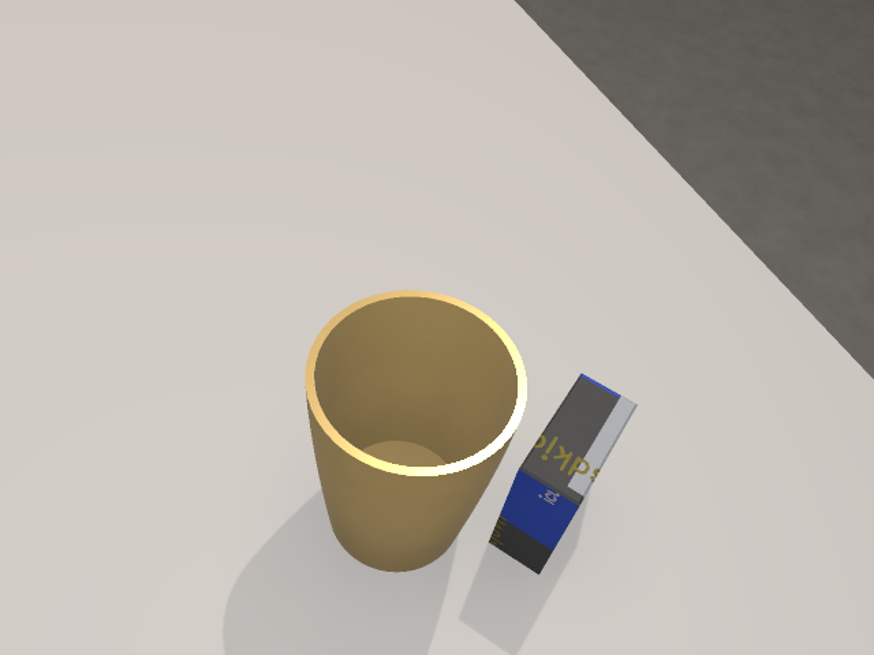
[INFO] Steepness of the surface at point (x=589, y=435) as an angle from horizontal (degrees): 0
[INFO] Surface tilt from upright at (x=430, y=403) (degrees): 5
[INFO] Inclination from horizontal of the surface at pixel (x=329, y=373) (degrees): 87
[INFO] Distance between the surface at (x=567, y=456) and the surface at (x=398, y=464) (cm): 8
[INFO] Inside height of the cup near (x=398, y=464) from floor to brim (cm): 8
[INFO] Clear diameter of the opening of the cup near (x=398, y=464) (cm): 6
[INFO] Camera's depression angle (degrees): 52
